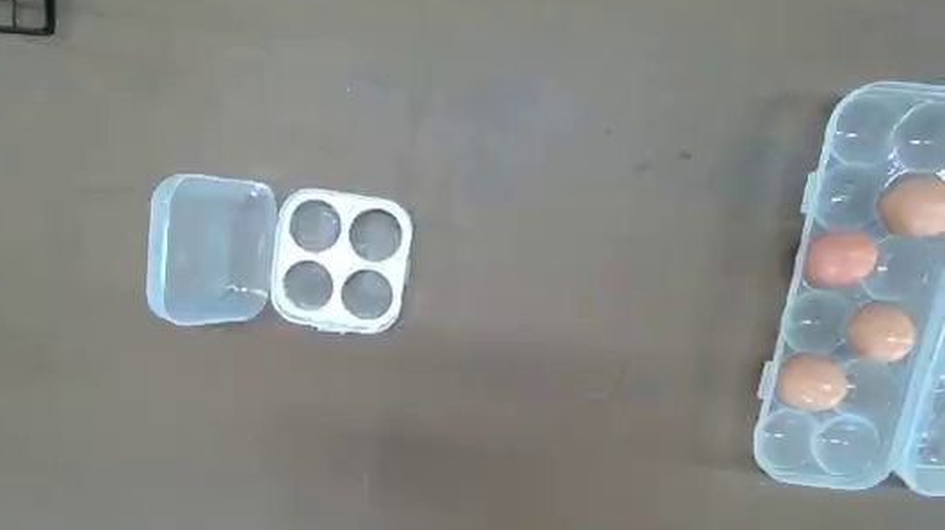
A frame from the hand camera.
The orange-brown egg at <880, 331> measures 4.4cm across.
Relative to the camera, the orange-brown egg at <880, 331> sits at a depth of 50.6cm.
